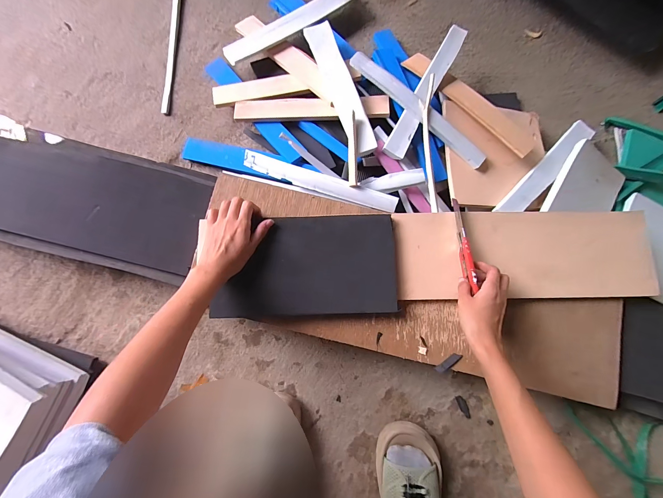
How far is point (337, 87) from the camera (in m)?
0.513
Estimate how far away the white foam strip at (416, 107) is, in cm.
49.6
